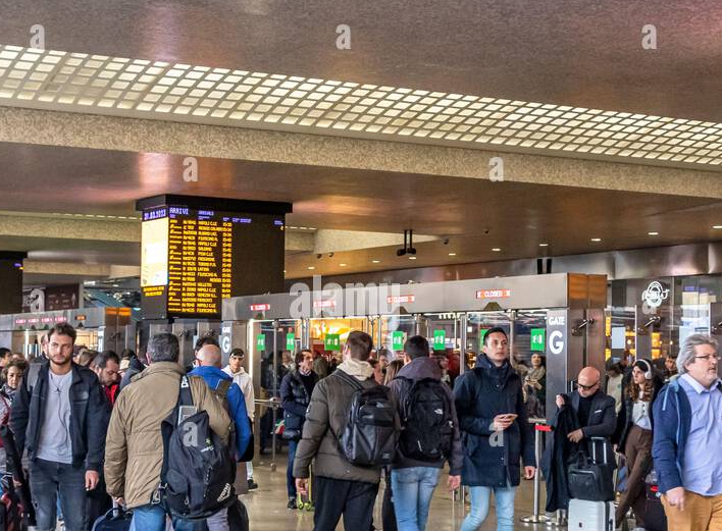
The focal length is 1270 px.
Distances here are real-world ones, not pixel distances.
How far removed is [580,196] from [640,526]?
8.47 meters

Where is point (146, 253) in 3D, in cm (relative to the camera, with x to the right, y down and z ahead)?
(-351, -20, 2081)

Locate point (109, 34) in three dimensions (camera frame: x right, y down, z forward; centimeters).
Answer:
(-212, -194, 1083)

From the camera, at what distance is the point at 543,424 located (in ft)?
45.6

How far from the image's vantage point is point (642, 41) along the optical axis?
1091cm

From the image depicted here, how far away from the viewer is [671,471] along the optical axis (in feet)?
25.6

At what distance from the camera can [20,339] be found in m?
23.2

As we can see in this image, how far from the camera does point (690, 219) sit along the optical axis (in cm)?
2289

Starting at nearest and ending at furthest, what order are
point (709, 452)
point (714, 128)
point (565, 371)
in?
point (709, 452), point (565, 371), point (714, 128)

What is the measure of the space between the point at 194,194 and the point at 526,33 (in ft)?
33.4

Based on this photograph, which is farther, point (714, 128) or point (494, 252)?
point (494, 252)

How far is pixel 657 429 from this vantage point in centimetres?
788

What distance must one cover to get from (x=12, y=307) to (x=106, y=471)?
24052 millimetres

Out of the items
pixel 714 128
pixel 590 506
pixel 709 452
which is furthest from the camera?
pixel 714 128

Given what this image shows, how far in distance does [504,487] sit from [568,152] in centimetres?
949

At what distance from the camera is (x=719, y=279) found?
28.4 m

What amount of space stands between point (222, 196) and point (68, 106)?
5.67 meters

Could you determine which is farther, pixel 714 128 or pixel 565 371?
pixel 714 128

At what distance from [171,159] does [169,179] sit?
6.64ft

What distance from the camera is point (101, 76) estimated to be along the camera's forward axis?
14119 millimetres

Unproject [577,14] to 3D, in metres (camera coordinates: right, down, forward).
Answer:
(1.69, -1.95, 10.09)

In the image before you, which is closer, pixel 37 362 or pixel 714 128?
pixel 37 362

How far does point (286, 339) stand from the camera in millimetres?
19548
